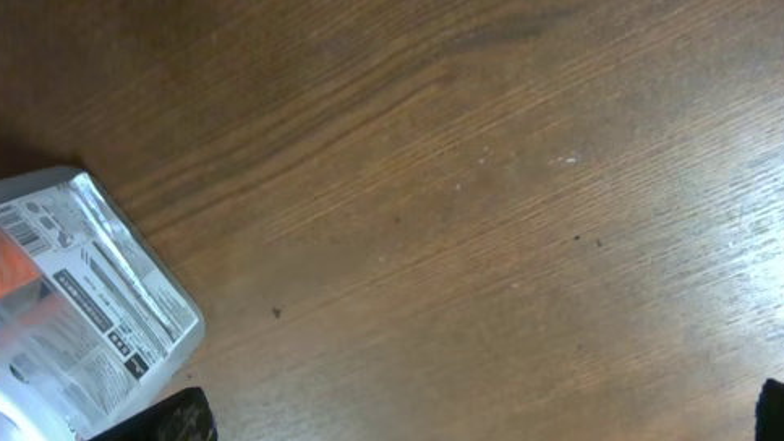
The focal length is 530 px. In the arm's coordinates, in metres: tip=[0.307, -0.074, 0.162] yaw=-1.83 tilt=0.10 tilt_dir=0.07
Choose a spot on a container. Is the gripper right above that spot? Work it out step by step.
Container: at (78, 318)
Where the gripper would land: (478, 179)
Gap right in the image ≈ -0.162 m
Gap up in the image ≈ -0.043 m
Image right, in the arm's axes = (cos(yaw), sin(yaw)) = (cos(-1.83), sin(-1.83)) = (-0.256, -0.967)
Image up, in the arm's axes = (-sin(yaw), cos(yaw)) = (0.967, -0.256)
Move = gap right × image right + gap up × image up = -0.162 × (-0.256, -0.967) + (-0.043) × (0.967, -0.256) = (0.000, 0.168) m
Goal = tip + move = (0.307, -0.074) + (0.000, 0.168) = (0.307, 0.094) m
Length of the move = √(0.000² + 0.168²) = 0.168 m
Lined up (within 0.02 m)? 0.168 ≥ 0.02, so no
